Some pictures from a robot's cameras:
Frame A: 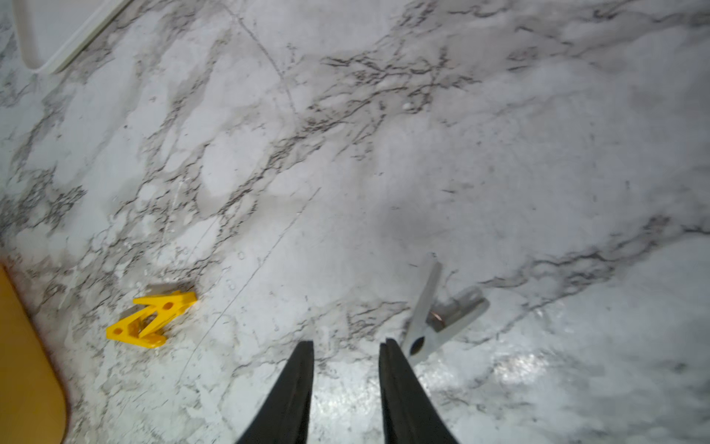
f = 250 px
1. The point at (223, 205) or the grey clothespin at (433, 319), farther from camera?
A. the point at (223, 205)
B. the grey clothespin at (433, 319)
A. the point at (223, 205)
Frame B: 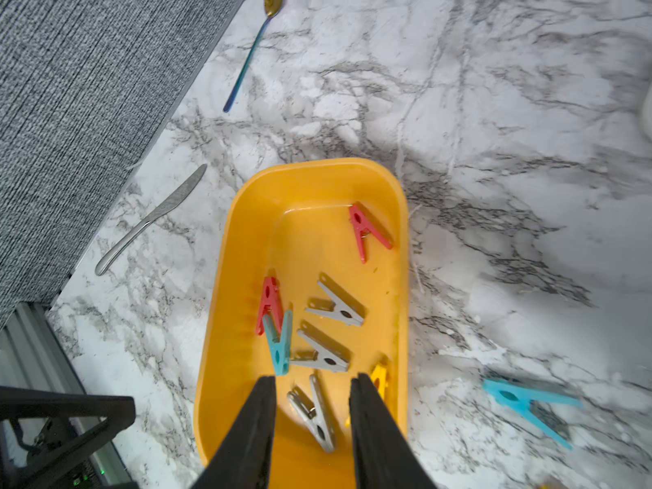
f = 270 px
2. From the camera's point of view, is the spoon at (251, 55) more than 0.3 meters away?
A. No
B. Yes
B. Yes
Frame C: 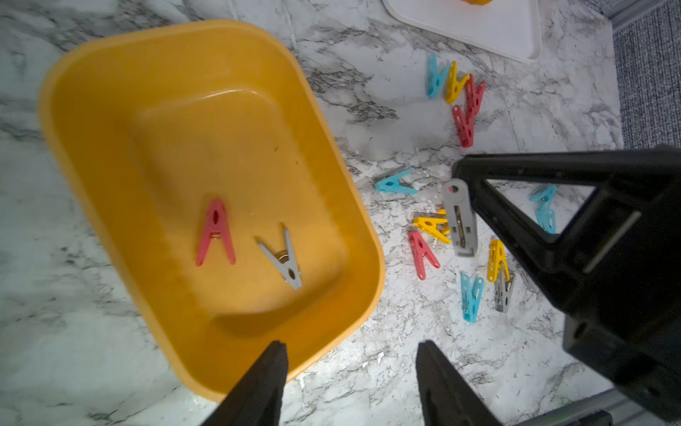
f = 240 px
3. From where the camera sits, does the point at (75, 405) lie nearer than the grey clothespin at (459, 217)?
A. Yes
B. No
B. No
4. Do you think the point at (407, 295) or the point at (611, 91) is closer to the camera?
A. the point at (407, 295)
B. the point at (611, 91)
A. the point at (407, 295)
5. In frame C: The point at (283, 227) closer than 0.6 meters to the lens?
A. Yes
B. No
A. Yes
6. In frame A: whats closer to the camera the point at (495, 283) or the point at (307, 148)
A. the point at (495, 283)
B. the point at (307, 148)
A. the point at (495, 283)
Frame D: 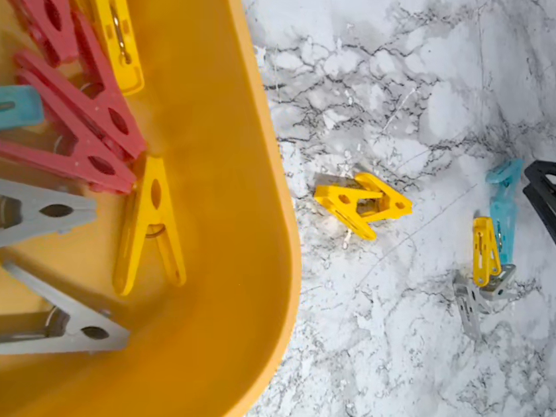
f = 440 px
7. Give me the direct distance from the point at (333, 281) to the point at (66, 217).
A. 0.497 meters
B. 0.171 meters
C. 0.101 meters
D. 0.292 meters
B. 0.171 meters
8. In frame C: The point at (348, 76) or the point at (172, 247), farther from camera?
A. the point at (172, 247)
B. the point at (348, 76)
B. the point at (348, 76)
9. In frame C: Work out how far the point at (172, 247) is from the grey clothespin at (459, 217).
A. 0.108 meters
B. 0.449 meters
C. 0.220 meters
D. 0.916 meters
C. 0.220 meters
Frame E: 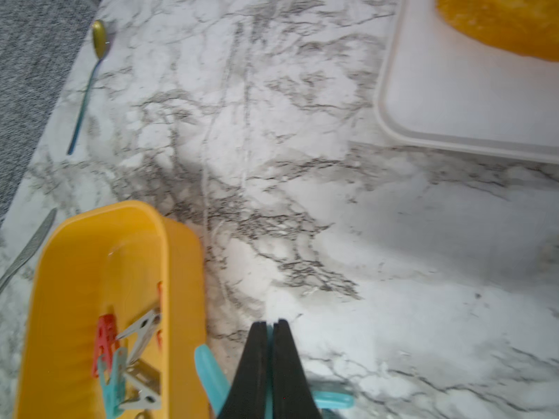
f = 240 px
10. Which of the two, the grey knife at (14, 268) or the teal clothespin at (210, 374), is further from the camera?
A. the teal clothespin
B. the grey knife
B. the grey knife
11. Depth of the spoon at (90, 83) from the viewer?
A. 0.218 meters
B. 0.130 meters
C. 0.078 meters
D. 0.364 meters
D. 0.364 meters
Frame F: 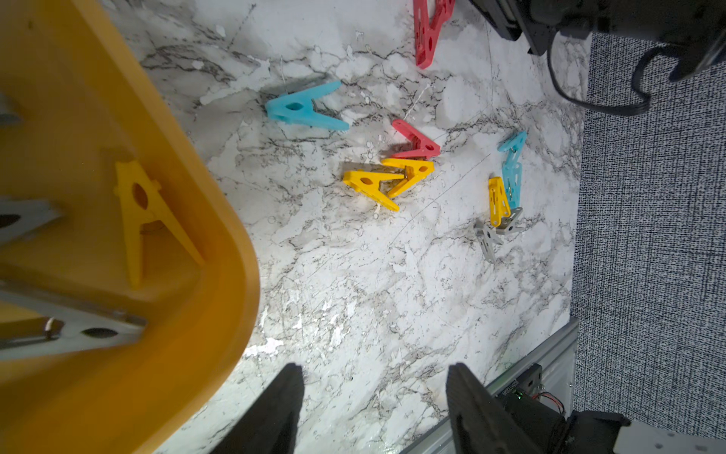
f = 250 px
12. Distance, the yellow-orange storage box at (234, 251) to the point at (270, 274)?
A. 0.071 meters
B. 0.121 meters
A. 0.071 meters
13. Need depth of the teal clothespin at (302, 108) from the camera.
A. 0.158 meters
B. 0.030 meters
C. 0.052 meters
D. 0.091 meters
A. 0.158 meters
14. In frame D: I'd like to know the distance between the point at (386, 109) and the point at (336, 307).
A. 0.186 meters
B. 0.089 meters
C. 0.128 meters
C. 0.128 meters
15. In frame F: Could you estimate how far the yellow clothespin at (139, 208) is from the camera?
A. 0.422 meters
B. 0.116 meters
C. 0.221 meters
B. 0.116 meters
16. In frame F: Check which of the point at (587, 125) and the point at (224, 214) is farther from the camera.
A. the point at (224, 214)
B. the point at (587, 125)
B. the point at (587, 125)
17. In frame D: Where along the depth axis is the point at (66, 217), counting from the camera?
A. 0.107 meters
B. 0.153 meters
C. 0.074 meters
B. 0.153 meters
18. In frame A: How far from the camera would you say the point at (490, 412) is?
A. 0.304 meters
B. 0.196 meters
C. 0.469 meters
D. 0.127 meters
D. 0.127 meters
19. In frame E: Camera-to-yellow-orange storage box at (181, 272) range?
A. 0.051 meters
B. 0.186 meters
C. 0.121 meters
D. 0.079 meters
B. 0.186 meters
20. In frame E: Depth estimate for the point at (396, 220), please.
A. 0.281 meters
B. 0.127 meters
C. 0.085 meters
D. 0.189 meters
D. 0.189 meters
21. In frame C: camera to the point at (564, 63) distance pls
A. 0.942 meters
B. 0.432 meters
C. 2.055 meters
B. 0.432 meters
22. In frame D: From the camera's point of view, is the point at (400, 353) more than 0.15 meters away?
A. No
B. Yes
B. Yes
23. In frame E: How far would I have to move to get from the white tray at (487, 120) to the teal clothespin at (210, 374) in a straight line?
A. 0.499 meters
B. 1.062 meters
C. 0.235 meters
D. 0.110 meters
C. 0.235 meters
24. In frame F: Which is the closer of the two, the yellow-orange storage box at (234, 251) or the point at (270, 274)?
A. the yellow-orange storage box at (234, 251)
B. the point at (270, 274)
A. the yellow-orange storage box at (234, 251)
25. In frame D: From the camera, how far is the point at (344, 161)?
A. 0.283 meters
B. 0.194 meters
A. 0.283 meters
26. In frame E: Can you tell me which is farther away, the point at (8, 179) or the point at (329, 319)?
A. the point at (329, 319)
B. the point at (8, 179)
B. the point at (8, 179)
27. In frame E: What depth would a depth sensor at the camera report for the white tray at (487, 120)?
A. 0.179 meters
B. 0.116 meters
A. 0.179 meters
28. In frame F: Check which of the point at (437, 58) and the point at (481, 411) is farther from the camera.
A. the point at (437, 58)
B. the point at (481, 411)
A. the point at (437, 58)
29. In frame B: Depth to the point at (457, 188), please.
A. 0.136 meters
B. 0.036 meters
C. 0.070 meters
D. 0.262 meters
D. 0.262 meters
